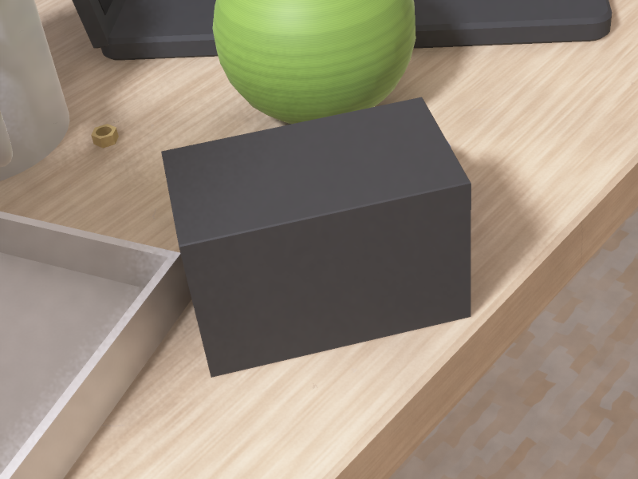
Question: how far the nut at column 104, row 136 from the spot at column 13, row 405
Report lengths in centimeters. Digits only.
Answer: 14.5

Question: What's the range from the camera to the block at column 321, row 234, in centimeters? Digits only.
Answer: 30.3

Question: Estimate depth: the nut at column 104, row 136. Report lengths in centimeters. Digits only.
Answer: 43.4

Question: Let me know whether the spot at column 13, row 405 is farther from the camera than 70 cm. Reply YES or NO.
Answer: NO

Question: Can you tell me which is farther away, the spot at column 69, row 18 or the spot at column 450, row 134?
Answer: spot at column 69, row 18

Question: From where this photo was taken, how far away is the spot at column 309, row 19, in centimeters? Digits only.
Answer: 38.0

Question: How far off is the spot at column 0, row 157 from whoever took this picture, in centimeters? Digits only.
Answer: 38.4

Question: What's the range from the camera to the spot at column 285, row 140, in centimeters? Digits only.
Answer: 32.9

